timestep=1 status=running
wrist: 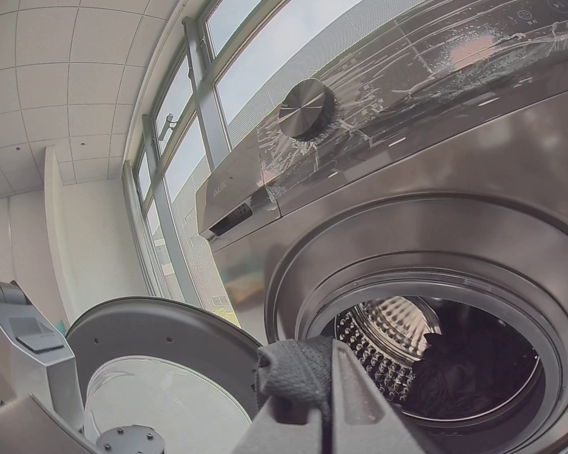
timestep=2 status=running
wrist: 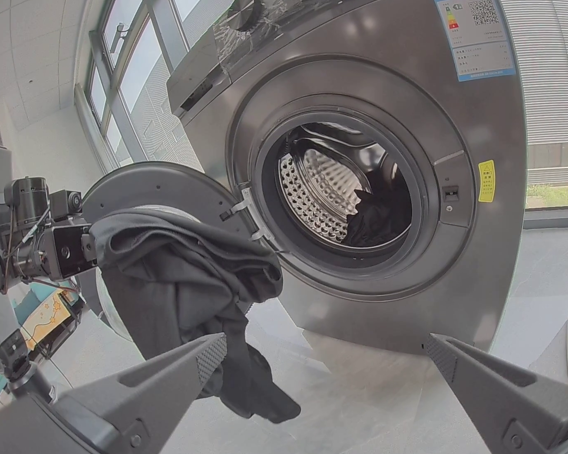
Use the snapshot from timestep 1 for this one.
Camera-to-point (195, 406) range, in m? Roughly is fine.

0.25 meters

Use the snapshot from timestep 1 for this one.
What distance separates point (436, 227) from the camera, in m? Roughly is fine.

0.14 meters

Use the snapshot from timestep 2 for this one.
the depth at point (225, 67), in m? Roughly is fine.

0.30 meters

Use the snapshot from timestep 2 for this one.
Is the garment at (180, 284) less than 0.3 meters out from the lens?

Yes

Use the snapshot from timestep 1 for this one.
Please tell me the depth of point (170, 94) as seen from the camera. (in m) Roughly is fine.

2.09 meters

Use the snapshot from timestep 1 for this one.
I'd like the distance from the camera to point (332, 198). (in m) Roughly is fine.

0.19 meters

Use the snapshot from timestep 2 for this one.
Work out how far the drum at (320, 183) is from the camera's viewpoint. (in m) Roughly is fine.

0.66 meters

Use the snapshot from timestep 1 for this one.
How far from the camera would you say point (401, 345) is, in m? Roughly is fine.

0.45 meters

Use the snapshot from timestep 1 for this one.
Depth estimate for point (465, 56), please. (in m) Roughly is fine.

0.09 meters

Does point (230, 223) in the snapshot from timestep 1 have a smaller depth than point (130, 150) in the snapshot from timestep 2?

Yes

